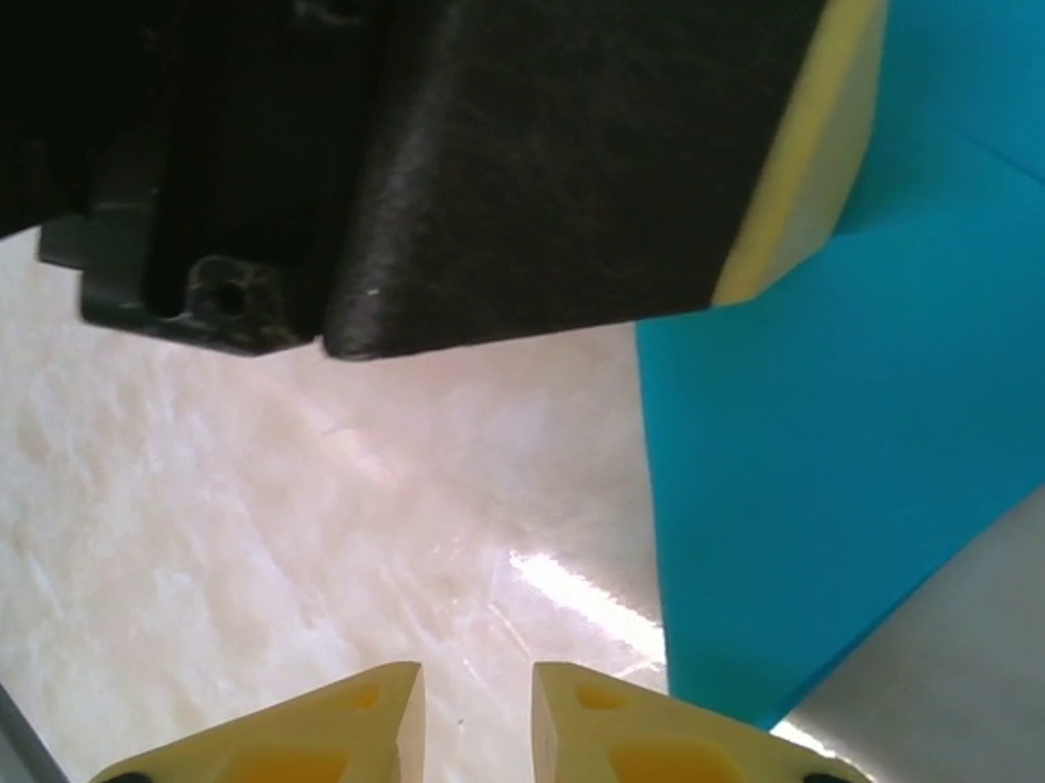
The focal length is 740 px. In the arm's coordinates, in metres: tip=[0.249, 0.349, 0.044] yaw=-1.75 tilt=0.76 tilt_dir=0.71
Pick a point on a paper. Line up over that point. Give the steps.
Paper: at (813, 450)
Where the gripper would land: (606, 629)
Gap right in the image ≈ 0.033 m
Gap up in the image ≈ 0.030 m
Image right, in the arm's axes = (cos(yaw), sin(yaw)) = (cos(-1.75), sin(-1.75)) = (-0.178, -0.984)
Image up, in the arm's axes = (-sin(yaw), cos(yaw)) = (0.984, -0.178)
Move = gap right × image right + gap up × image up = 0.033 × (-0.178, -0.984) + 0.030 × (0.984, -0.178) = (0.024, -0.038) m
Goal = tip + move = (0.249, 0.349) + (0.024, -0.038) = (0.273, 0.311) m
Length of the move = √(0.024² + (-0.038)²) = 0.045 m
Lined up already (within 0.02 m)? 0.045 ≥ 0.02, so no
